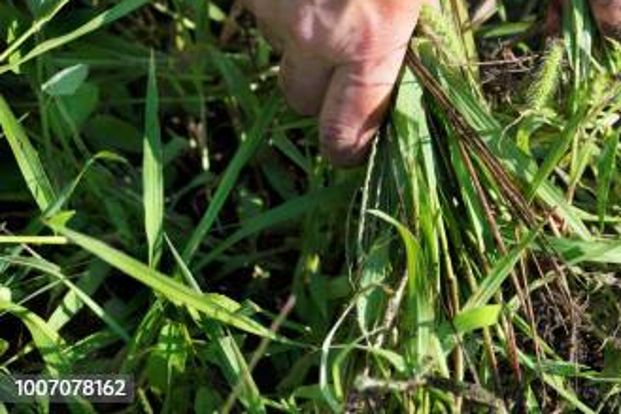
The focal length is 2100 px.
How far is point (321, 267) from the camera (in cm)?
84.8
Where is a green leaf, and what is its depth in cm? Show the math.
Position in the image: (163, 282)
Edge pixels: (48, 220), (270, 337)
Size in the image = √((270 - 48)² + (337 - 220)²) = 251 px
Physical size ≈ 9.0 cm
Distance = focal length × physical size / size in the image = 2100 × 9.0 / 251 = 75.3 cm
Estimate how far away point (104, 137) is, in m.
0.88
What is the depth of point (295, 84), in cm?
77.3
